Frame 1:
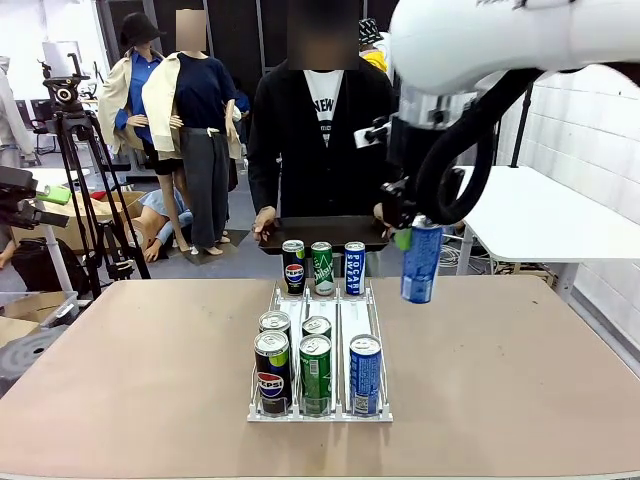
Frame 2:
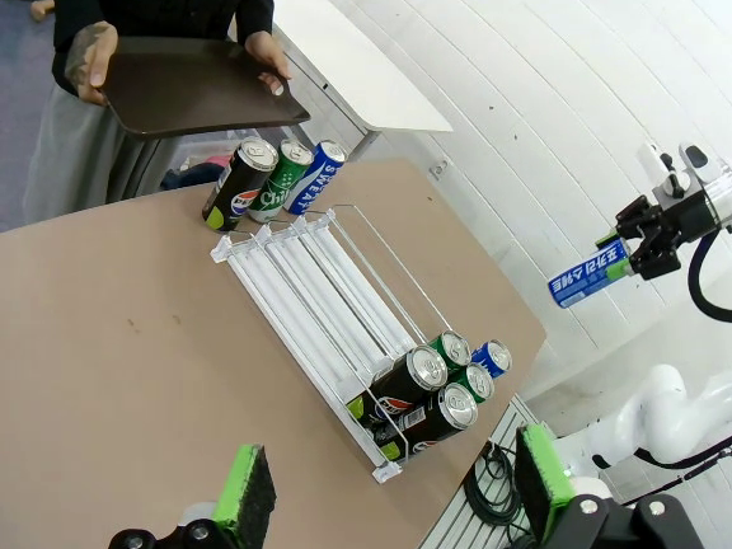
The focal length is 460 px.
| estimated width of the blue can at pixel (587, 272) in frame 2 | 0.045 m |
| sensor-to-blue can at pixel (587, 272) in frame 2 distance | 0.616 m |
